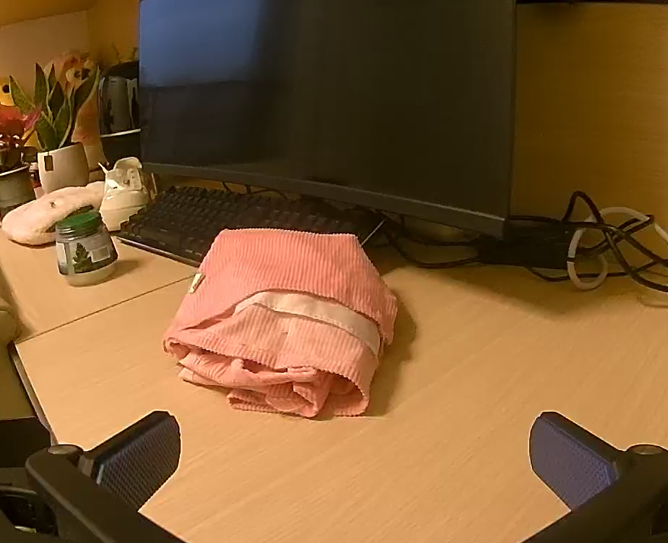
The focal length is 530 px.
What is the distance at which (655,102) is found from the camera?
498mm

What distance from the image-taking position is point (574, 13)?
1.756ft

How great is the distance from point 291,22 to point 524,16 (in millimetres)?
285

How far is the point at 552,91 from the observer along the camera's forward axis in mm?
589

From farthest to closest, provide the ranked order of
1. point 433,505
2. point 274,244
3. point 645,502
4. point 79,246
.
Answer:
point 79,246 → point 274,244 → point 433,505 → point 645,502

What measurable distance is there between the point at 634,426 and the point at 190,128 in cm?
74.8

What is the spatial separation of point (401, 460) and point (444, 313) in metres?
0.213

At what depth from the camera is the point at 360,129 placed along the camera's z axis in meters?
0.560

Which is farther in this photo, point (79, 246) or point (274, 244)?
point (79, 246)

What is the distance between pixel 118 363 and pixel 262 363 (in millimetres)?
192

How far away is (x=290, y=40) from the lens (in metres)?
0.617

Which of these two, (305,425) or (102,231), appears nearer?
(305,425)

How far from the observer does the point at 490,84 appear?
1.419ft

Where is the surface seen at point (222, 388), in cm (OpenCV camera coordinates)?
(-9.6, 10.0, 45.4)

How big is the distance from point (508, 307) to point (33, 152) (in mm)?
1192

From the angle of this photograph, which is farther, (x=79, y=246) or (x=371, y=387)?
(x=79, y=246)

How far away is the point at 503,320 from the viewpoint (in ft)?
1.664

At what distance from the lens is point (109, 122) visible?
1.237 meters

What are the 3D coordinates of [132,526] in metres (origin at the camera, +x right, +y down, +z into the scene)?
(-0.029, 0.036, 0.067)

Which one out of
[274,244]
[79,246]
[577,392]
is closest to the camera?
[577,392]

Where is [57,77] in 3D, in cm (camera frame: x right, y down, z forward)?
(-88.9, -62.6, 150.2)

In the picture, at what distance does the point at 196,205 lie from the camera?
0.824 meters

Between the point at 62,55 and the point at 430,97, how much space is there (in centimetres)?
163.1
